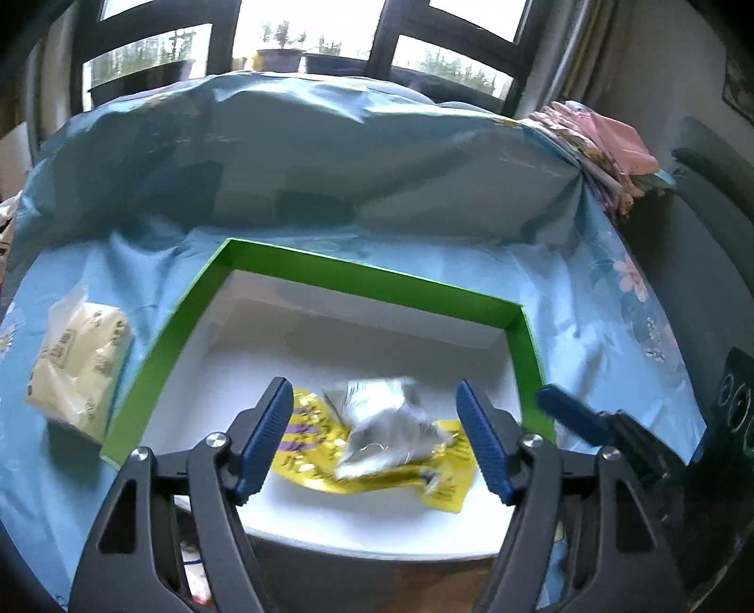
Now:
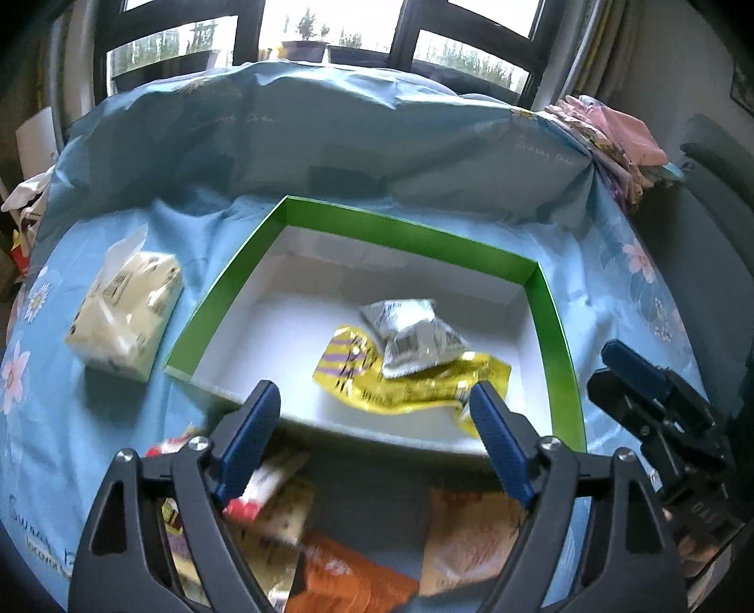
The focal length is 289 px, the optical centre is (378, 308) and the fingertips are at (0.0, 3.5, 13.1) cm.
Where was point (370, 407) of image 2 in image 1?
[323, 486]
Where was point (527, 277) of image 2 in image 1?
[509, 321]
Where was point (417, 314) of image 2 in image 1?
[385, 399]
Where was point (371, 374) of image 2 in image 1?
[324, 450]
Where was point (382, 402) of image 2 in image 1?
[336, 481]
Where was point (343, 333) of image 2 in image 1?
[295, 398]
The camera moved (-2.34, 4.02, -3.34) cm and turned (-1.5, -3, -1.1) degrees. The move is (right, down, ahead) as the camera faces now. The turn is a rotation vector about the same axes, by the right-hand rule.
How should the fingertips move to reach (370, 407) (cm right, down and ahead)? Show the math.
Same point in image 1: (323, 486)
Lens distortion: too large to triangulate
Depth ≈ 19.6 cm
Right of the camera ≈ -0.6 cm
Down from the camera ≈ 6.9 cm
From the fingertips = (right, down, depth) - fingertips = (-0.6, 6.9, 19.6) - (0.0, 3.5, 13.1) = (-0.6, 3.4, 6.5) cm
Between the fingers? no
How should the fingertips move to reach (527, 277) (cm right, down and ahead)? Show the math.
Same point in image 1: (509, 321)
Lens distortion: too large to triangulate
Depth ≈ 27.7 cm
Right of the camera ≈ 15.8 cm
Down from the camera ≈ -3.3 cm
From the fingertips = (right, down, depth) - fingertips = (15.8, -3.3, 27.7) - (0.0, 3.5, 13.1) = (15.8, -6.8, 14.6) cm
Between the fingers? no
